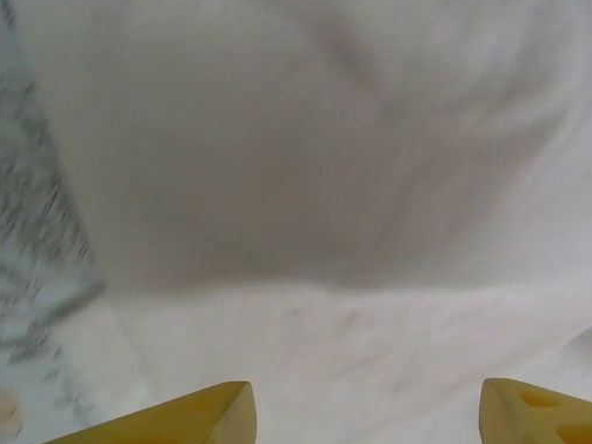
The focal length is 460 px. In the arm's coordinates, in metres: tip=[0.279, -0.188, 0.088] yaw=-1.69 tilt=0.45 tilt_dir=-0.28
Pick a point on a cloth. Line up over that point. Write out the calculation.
Cloth: pixel (571, 173)
Spot straight below the gripper: (351, 327)
Offset right in the picture ≈ 0.080 m
Offset up in the picture ≈ 0.054 m
Picture right, in the arm's axes = (cos(yaw), sin(yaw)) = (cos(-1.69), sin(-1.69)) = (-0.119, -0.993)
Picture up, in the arm's axes = (-sin(yaw), cos(yaw)) = (0.993, -0.119)
Move = offset right * picture right + offset up * picture up = 0.080 * (-0.119, -0.993) + 0.054 * (0.993, -0.119) = (0.044, -0.086) m
Goal = tip + move = (0.279, -0.188) + (0.044, -0.086) = (0.323, -0.274) m
Distance to move = sqrt(0.044^2 + (-0.086)^2) = 0.097 m
Lined up before moving (within 0.02 m)? 0.097 >= 0.02, so no
